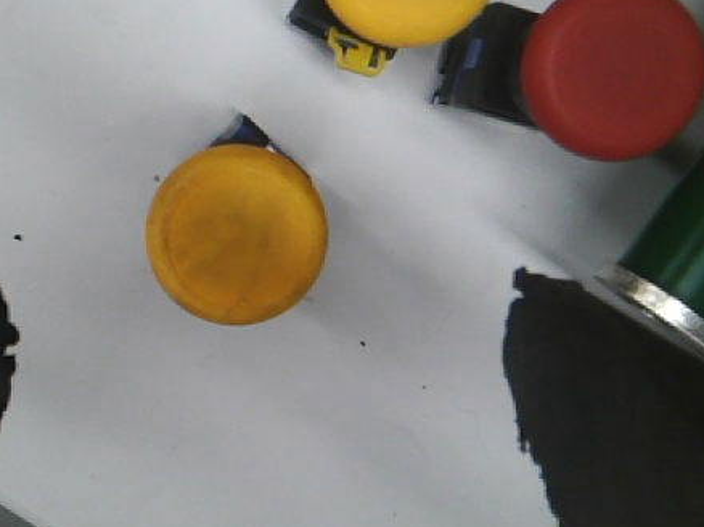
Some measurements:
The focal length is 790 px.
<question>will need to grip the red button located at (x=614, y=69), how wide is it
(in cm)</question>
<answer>4 centimeters</answer>
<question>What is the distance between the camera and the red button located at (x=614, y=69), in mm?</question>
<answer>163 millimeters</answer>
